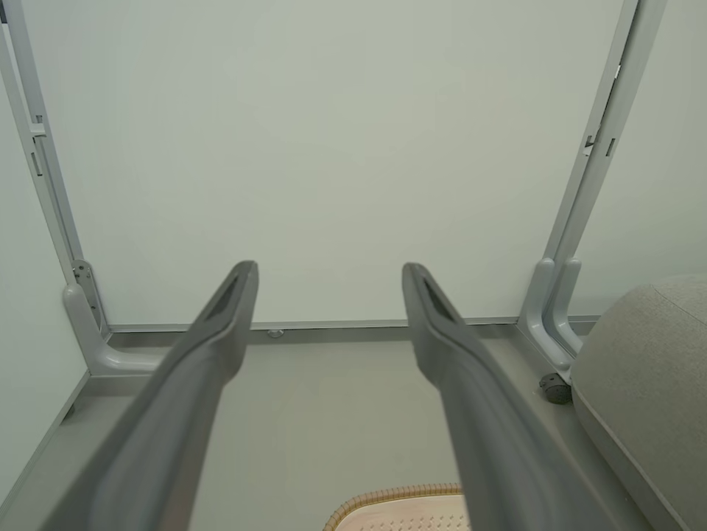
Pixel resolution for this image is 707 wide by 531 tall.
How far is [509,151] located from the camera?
687 millimetres

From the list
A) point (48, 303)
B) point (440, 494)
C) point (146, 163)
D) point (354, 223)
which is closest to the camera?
point (440, 494)

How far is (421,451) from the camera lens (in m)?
0.64

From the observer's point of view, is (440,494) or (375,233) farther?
(375,233)

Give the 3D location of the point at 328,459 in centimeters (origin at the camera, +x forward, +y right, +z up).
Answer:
(61.3, -4.1, -32.6)

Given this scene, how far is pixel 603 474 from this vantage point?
63.3cm

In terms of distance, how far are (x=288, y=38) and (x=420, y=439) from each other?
0.70 metres

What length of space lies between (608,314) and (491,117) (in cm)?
37.9

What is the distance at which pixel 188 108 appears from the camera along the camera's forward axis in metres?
0.55

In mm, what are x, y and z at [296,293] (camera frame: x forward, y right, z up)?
(758, -120, -59)

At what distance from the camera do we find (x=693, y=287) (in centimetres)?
54.1

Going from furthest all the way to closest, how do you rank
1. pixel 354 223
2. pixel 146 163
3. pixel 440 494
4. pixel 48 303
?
1. pixel 354 223
2. pixel 146 163
3. pixel 48 303
4. pixel 440 494

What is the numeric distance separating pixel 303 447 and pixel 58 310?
0.46 meters

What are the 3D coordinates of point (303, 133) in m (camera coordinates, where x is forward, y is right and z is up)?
(0.603, -0.084, 0.226)

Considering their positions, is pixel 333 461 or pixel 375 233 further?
pixel 375 233

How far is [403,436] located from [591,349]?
13.59 inches

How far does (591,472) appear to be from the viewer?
0.63m

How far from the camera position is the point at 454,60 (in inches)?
23.27

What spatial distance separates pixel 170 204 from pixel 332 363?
0.47 meters

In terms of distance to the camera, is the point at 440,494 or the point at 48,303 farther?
the point at 48,303

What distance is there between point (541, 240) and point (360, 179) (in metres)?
0.42

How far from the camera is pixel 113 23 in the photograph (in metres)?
0.47

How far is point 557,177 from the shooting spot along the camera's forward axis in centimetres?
72.9
